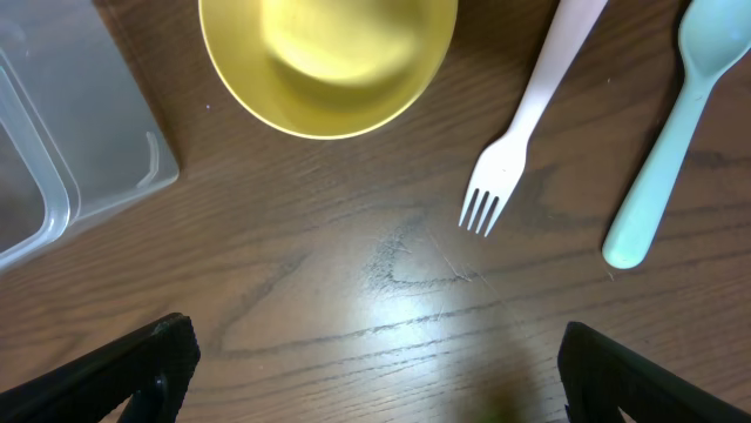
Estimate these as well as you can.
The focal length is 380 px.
Prompt: Sorting the pale-blue spoon at x=716, y=25 and the white plastic fork at x=499, y=168 by pixel x in ascending order, which comes first, the white plastic fork at x=499, y=168 or the pale-blue spoon at x=716, y=25?
Response: the white plastic fork

Prompt: To bring the white plastic fork at x=499, y=168 toward the pale-blue spoon at x=716, y=25, should the gripper drag it leftward in the image?
Response: no

